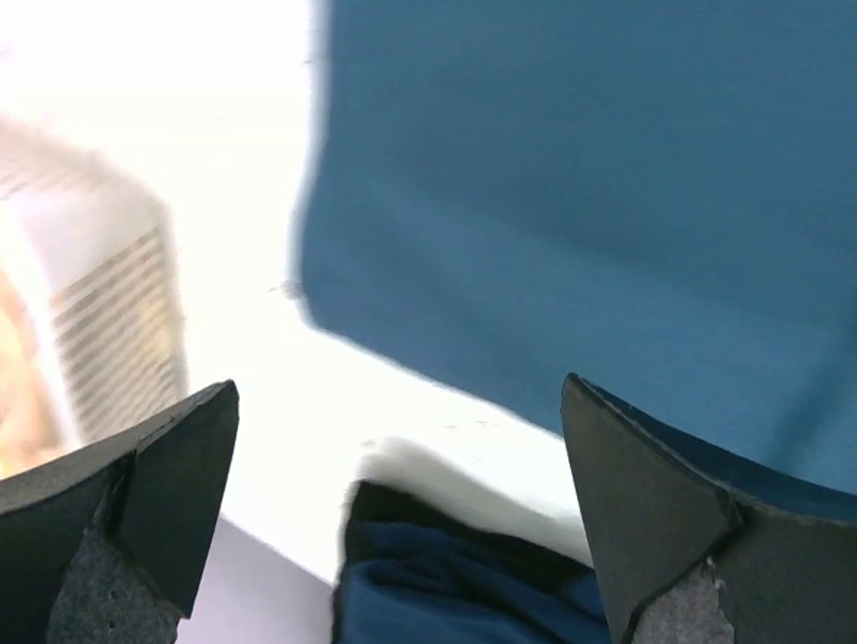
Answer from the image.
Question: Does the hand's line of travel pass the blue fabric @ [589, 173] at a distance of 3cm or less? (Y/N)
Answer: N

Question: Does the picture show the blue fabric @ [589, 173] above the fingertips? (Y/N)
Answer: Y

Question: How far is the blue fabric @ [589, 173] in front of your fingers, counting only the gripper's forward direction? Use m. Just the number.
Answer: 0.090

